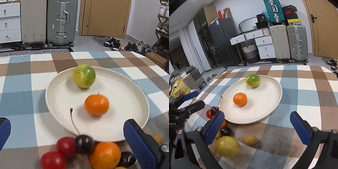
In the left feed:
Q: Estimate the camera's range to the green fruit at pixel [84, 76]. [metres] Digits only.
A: 0.338
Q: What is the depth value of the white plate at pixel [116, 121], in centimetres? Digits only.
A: 27.9
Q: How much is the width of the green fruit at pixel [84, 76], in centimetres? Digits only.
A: 6.0
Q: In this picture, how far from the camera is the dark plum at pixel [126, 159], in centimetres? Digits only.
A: 18.4
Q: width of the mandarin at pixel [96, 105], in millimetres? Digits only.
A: 52
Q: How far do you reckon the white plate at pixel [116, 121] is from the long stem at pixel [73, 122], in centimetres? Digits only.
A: 9.8
